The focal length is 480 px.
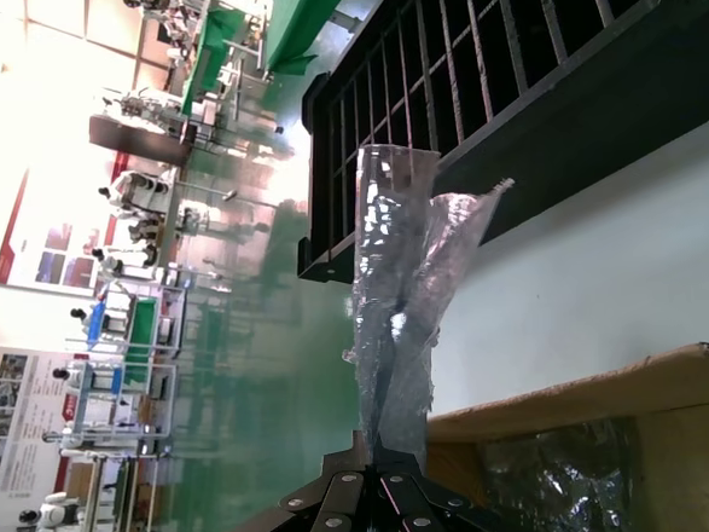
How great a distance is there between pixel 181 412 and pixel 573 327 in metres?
6.128

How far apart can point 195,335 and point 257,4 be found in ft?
13.167

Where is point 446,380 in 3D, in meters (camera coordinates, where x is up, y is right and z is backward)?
(-0.144, 0.116, -0.597)

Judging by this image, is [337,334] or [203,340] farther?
[203,340]

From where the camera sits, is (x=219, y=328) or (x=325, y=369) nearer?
(x=325, y=369)

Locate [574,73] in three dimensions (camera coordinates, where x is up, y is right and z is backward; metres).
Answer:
(0.136, 0.155, -0.335)

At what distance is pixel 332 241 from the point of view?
26.55 inches

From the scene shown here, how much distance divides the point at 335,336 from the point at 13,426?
5.752m

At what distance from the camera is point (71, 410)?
631.4 centimetres

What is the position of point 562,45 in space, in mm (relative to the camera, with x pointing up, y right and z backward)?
(174, 164, -374)

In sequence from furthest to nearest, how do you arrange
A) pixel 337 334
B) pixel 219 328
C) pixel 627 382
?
pixel 219 328, pixel 337 334, pixel 627 382

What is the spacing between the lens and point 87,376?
581.7cm

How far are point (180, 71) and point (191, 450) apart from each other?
5.218 m

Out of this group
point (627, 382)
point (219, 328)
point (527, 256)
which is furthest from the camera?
point (219, 328)

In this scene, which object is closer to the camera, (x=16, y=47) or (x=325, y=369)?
(x=325, y=369)

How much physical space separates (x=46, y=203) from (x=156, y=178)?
11.401 feet

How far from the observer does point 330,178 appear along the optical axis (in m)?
0.718

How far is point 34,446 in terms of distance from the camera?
19.949ft

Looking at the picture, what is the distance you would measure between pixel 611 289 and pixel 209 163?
6773 millimetres

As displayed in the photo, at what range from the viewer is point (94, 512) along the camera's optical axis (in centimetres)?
543.6

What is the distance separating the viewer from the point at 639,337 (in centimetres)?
40.0

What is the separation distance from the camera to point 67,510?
552.8cm

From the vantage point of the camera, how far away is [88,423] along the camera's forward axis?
5.835 meters
